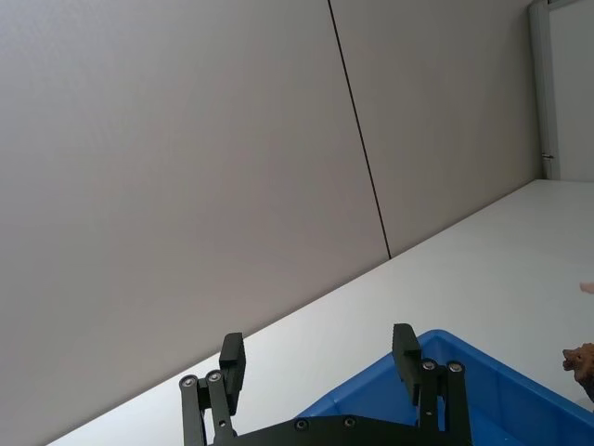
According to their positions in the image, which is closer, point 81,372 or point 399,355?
point 399,355

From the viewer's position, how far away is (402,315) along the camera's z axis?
494mm

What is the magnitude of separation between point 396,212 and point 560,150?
1.207 ft

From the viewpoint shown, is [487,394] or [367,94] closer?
[487,394]

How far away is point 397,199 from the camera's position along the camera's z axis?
0.647 m

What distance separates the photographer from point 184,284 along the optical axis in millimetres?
495

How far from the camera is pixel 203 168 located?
48.8 cm

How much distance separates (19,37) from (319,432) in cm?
48.0

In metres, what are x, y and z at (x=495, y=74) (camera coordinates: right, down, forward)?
(0.373, -0.270, 0.687)

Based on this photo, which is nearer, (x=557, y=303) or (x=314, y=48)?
(x=557, y=303)

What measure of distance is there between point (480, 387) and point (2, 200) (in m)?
0.507

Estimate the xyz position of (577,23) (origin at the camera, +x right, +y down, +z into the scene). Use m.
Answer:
(0.473, -0.328, 0.615)

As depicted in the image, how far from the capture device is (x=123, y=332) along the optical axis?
465mm

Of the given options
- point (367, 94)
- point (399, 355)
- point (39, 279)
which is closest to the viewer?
point (399, 355)

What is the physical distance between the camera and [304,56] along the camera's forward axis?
1.745 ft

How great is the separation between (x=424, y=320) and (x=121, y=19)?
0.524m

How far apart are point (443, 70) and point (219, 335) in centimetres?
57.6

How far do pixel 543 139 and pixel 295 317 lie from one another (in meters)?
0.619

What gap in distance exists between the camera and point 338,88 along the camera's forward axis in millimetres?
563

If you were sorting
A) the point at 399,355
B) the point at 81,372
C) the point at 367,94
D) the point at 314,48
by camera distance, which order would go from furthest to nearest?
the point at 367,94
the point at 314,48
the point at 81,372
the point at 399,355

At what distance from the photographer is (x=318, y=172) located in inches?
22.39

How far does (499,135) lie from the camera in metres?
0.722

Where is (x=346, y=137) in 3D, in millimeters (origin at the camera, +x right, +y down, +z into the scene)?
(76, -128, 582)
